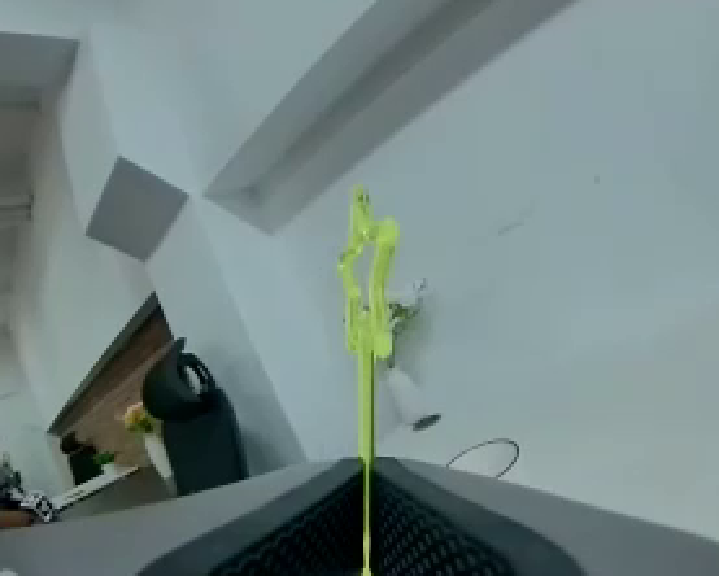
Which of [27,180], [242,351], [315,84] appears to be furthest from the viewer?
[27,180]

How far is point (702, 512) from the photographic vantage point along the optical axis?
0.229m

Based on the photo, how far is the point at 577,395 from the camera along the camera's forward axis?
1.814 feet

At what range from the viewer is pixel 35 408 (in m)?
4.387

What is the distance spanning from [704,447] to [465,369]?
527 mm

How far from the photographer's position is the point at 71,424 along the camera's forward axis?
364.2cm

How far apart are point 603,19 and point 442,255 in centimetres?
52.7

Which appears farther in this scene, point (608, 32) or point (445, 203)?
point (445, 203)

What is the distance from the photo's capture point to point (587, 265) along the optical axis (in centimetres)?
62.2

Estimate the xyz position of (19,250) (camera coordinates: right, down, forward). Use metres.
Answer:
(-3.338, -0.339, 3.145)

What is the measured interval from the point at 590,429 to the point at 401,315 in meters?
0.414

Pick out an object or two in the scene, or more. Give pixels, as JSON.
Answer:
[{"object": "stick", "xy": [367, 390]}]

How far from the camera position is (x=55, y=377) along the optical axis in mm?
3037

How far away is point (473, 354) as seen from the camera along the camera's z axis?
0.787m

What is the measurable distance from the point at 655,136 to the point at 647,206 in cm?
11.5

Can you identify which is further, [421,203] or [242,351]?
[242,351]

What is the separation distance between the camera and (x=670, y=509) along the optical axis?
254 mm

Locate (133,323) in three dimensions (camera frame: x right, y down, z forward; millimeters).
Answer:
(-1013, 163, 1625)
